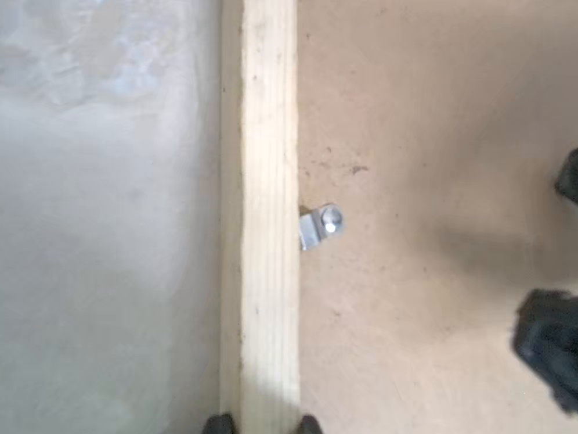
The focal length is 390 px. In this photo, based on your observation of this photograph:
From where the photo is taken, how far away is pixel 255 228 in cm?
8.9

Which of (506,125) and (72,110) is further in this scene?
(506,125)

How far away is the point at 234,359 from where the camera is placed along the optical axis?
3.57 inches

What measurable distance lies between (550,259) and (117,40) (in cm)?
15.6

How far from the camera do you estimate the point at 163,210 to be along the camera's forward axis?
0.100 m

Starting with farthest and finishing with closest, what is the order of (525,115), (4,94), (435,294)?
(525,115) → (435,294) → (4,94)

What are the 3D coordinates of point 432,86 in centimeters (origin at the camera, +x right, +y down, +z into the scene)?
(4.6, -4.0, 13.2)

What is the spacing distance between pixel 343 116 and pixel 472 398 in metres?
0.093

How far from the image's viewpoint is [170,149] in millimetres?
101

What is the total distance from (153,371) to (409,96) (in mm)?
107

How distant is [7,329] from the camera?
0.085 meters

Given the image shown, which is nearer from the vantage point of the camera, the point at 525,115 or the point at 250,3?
the point at 250,3

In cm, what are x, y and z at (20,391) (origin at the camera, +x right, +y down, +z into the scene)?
(-6.2, 3.7, 8.5)

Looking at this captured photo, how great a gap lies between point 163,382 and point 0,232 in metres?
0.051

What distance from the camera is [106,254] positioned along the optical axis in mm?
94

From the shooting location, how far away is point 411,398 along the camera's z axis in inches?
4.70

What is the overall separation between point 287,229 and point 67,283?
0.178 feet

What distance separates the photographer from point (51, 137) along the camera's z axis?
91mm

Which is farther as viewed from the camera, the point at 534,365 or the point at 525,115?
the point at 525,115

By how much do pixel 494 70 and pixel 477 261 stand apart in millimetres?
64

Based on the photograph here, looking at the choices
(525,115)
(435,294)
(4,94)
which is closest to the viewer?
(4,94)

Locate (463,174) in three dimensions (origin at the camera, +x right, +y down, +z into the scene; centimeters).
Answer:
(5.7, -1.3, 13.4)

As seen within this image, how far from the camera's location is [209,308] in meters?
0.102
